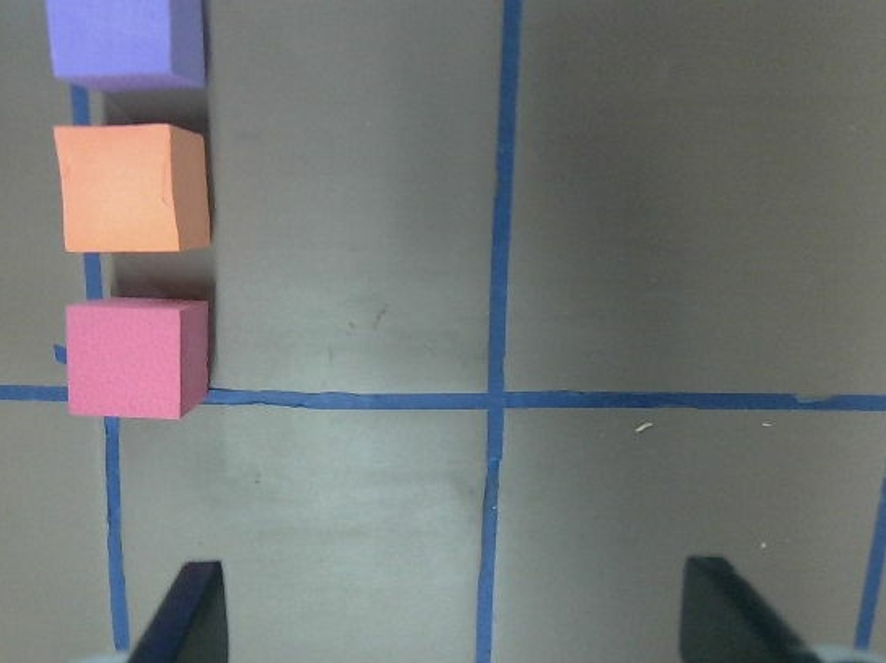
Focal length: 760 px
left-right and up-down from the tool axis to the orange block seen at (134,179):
148 millimetres to the left / 95 millimetres up.
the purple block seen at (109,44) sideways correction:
154 millimetres to the left.
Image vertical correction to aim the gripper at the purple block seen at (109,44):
Up.
